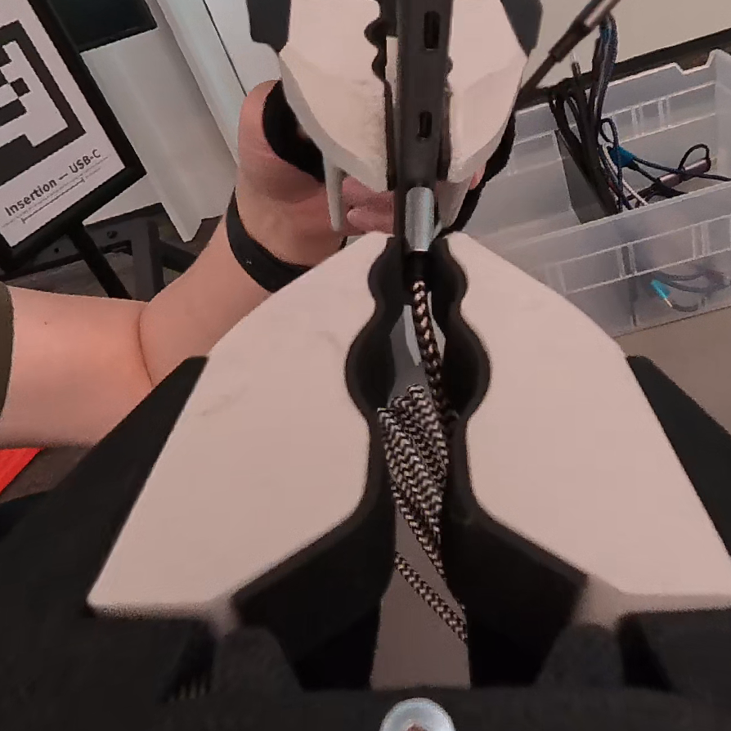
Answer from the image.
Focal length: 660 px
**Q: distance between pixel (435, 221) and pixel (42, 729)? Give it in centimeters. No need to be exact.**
12

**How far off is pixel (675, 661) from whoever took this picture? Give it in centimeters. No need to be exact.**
6

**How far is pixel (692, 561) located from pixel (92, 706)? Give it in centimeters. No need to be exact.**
6

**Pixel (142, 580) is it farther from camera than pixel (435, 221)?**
No.

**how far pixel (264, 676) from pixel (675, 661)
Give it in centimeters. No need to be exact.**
4

